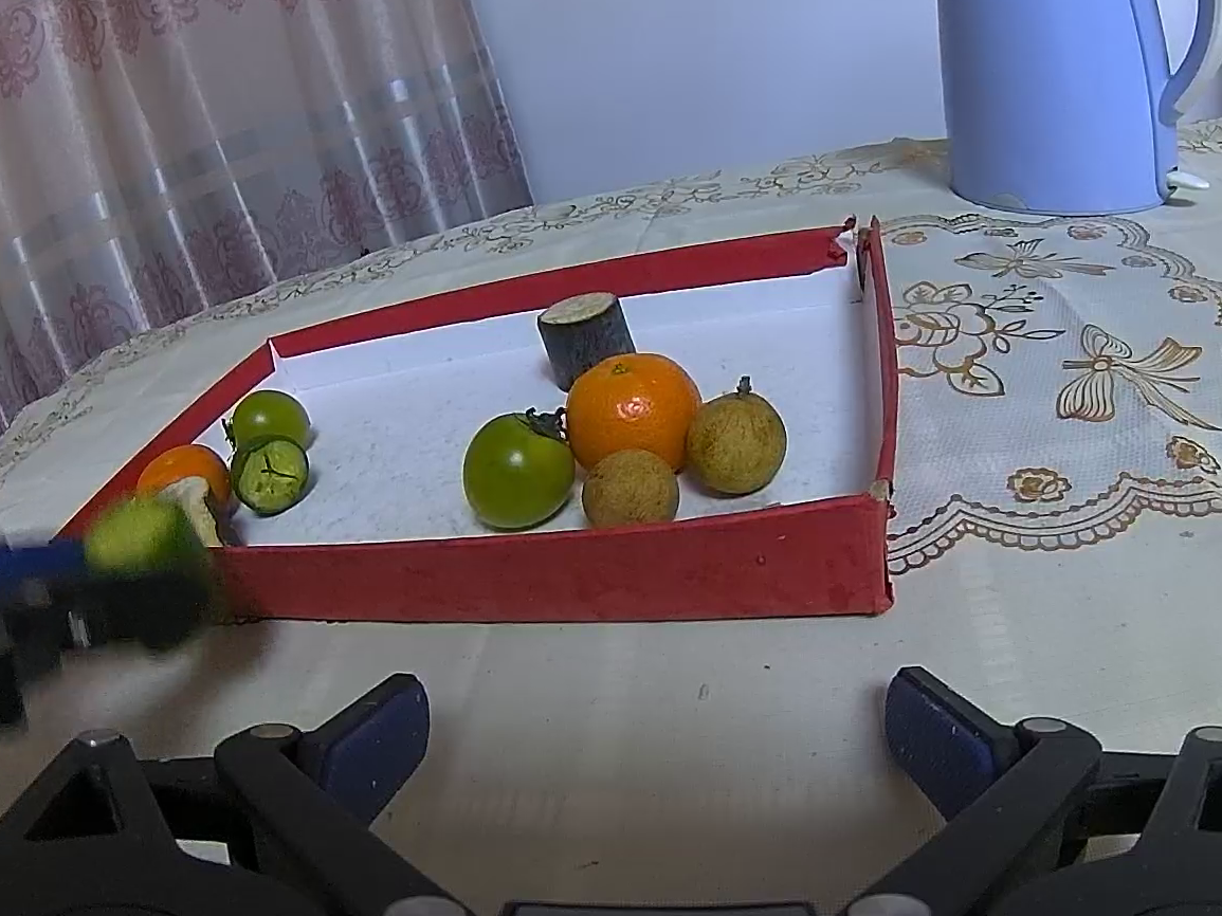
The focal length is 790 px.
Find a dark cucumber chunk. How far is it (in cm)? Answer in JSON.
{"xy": [585, 337], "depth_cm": 28.5}
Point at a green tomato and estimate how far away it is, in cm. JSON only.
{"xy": [520, 470], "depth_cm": 22.3}
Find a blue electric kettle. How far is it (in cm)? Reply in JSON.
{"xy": [1052, 23], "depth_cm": 33.0}
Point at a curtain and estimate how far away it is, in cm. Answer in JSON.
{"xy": [84, 87], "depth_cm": 69.5}
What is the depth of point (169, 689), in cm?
21.0
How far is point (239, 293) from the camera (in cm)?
96.5
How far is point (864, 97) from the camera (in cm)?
95.0
